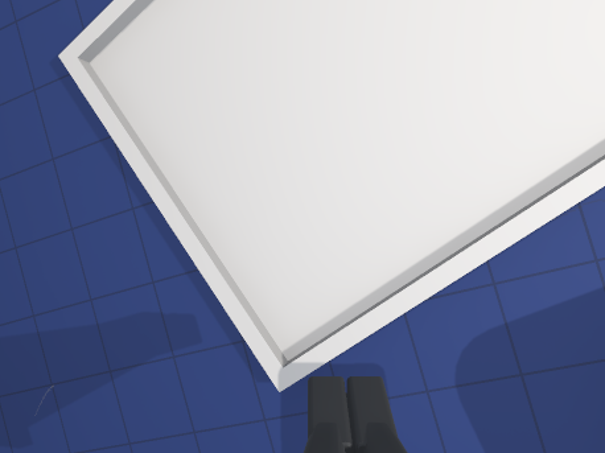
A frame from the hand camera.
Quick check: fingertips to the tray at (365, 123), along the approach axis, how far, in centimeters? 8.1 centimeters
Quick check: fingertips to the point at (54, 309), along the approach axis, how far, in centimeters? 9.8 centimeters
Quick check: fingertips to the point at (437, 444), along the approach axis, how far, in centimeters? 4.3 centimeters
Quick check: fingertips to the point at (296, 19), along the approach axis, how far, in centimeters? 9.9 centimeters
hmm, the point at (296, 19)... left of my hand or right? Left
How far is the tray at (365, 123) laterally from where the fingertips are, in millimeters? Right: 14 millimeters
